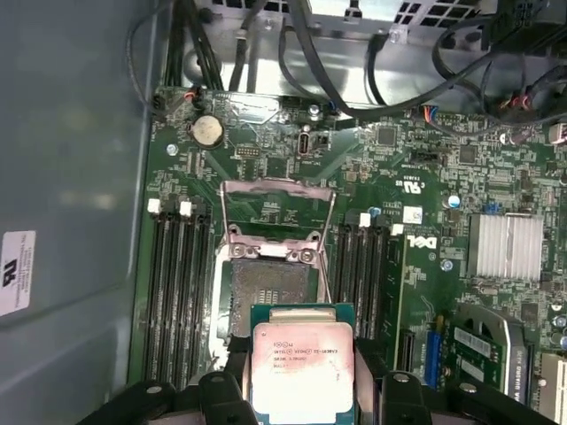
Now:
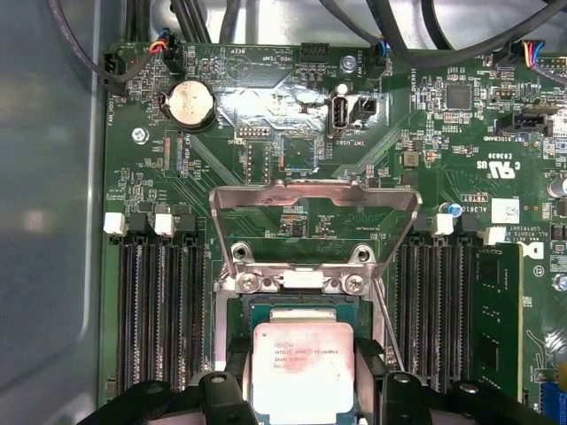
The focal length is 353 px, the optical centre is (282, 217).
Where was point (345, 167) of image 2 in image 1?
[307, 179]
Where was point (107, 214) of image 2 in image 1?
[150, 199]
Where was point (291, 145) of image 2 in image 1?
[271, 162]
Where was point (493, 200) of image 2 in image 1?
[405, 207]
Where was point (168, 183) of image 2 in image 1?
[189, 182]
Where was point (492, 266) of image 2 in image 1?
[393, 249]
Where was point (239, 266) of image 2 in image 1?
[233, 236]
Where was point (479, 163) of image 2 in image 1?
[397, 182]
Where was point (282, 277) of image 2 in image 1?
[259, 248]
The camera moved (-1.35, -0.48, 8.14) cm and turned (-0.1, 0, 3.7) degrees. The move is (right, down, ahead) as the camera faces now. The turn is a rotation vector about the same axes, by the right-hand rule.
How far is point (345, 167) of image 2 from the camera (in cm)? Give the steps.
In image 1: (307, 179)
Lens distortion: small
Corrected for the turn = (307, 179) rotated by (0.1, 0, -3.7) degrees = (304, 177)
Shift in x = 304 − 345 = -41 px
Pixels from centre = 304 − 282 = 22 px
Depth = (focal length × move right − pixels from centre × move ahead) / shift = (353 × (-1.35) − 22 × 8.14) / (-41) = (-476.55 − 179.08) / (-41) = -655.63 / (-41) = 16.0 cm
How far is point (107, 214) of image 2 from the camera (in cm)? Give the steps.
In image 1: (150, 199)
Lens distortion: small
Corrected for the turn = (150, 199) rotated by (0.1, 0, -3.7) degrees = (149, 207)
Shift in x = 149 − 107 = 42 px
Pixels from centre = 149 − 282 = -133 px
Depth = (focal length × move right − pixels from centre × move ahead) / shift = (353 × (-1.35) − (-133) × 8.14) / 42 = (-476.55 − (-1082.62)) / 42 = 606.07 / 42 = 14.4 cm
